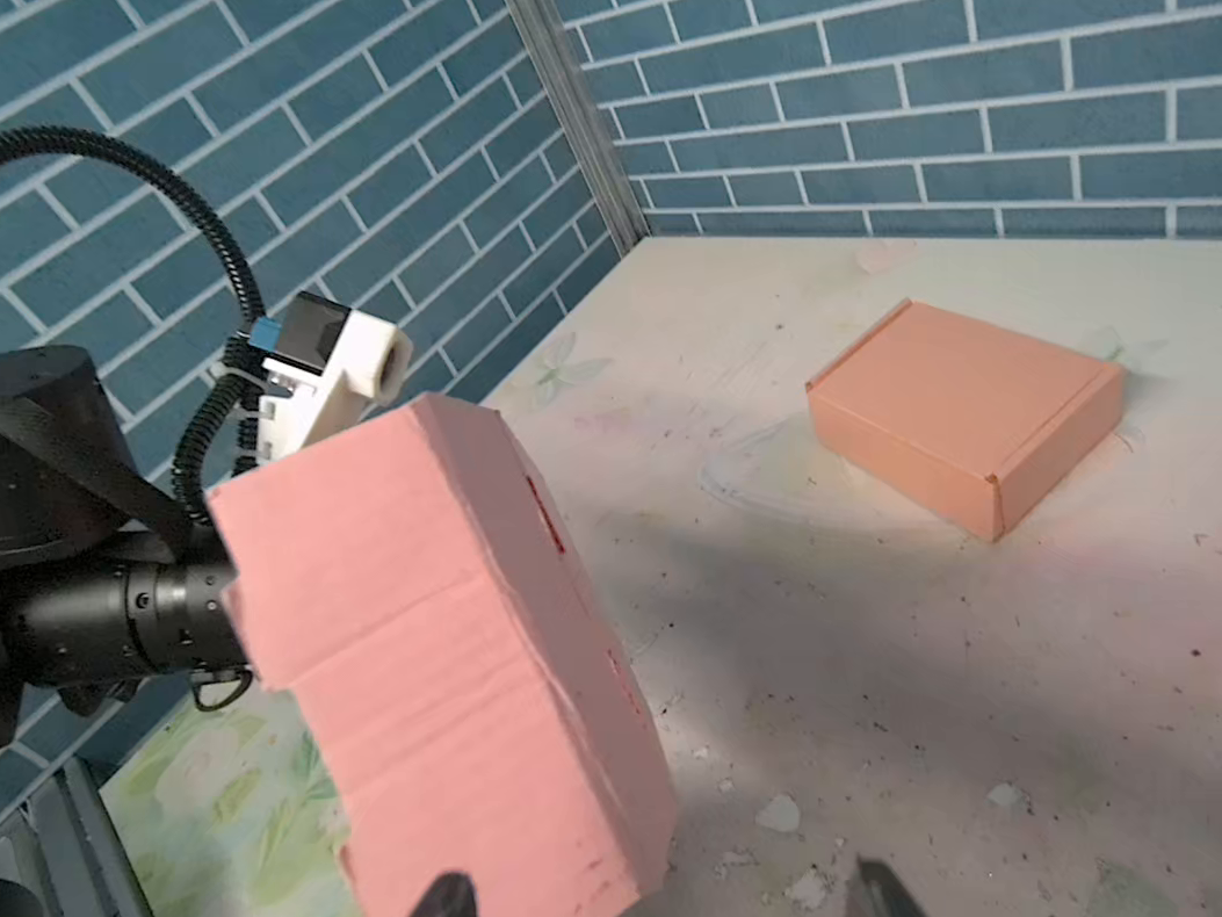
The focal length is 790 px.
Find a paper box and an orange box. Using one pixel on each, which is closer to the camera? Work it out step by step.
Paper box: pixel (417, 615), depth ≈ 14.3 cm
Orange box: pixel (951, 403), depth ≈ 46.3 cm
Comparison: 14.3 < 46.3
Closer to the camera: paper box
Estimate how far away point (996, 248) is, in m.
0.626
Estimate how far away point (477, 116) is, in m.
0.811
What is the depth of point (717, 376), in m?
0.657
